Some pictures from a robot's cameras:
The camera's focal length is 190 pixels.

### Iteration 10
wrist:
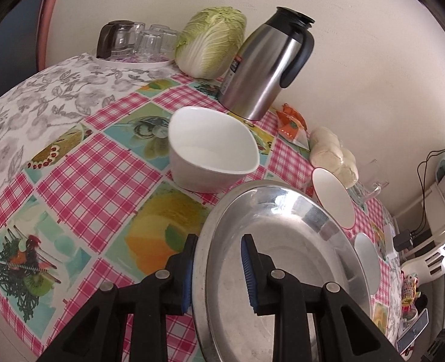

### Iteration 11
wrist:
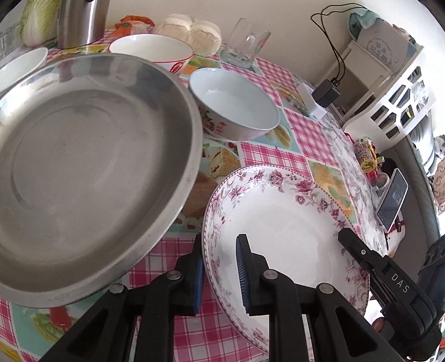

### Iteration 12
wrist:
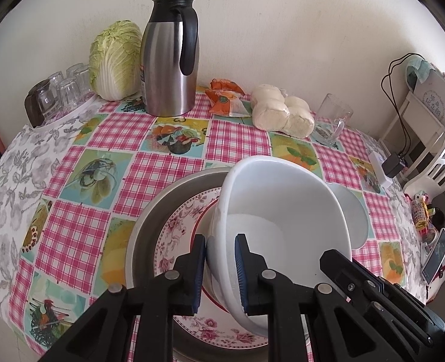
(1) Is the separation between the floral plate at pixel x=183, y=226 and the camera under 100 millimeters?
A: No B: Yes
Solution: A
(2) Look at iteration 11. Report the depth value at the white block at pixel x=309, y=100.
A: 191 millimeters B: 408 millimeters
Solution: B
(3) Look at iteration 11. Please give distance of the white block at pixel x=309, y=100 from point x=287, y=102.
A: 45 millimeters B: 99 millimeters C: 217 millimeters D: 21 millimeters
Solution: B
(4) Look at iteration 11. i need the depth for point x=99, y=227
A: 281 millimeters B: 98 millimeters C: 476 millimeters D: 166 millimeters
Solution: B
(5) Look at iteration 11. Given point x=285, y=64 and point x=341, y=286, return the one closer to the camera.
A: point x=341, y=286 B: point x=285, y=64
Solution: A
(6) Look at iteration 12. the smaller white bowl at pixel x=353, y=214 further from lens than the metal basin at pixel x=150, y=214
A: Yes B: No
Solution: A
